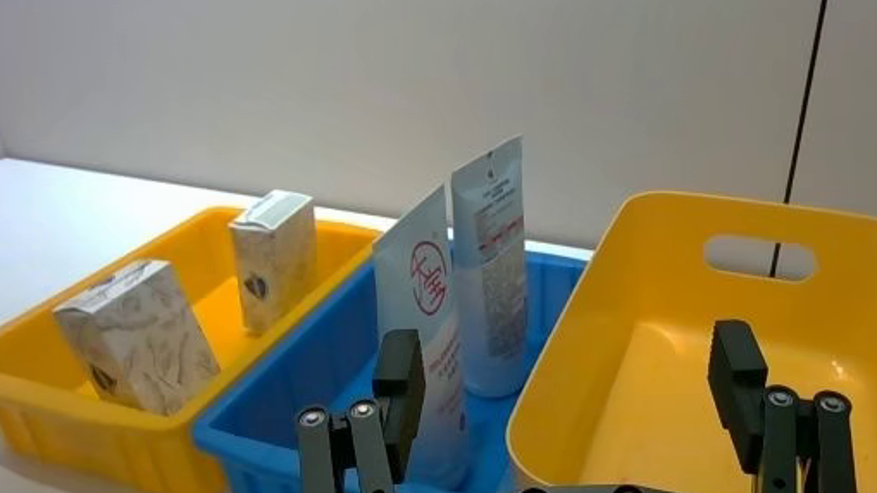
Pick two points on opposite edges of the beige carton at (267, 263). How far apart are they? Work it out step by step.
Physical size ≈ 6.1 cm
Edge pixels: (235, 266), (315, 259)
Size in the image = √((315 - 235)² + (266 - 259)²) = 80 px
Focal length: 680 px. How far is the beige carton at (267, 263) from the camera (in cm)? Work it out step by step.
Distance = focal length × physical size / size in the image = 680 × 6.1 / 80 = 51.9 cm
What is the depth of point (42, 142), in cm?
83.8
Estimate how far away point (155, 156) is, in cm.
79.4
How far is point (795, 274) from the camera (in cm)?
64.3
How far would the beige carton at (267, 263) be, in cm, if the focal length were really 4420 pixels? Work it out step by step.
Distance = focal length × physical size / size in the image = 4420 × 6.1 / 80 = 337.0 cm
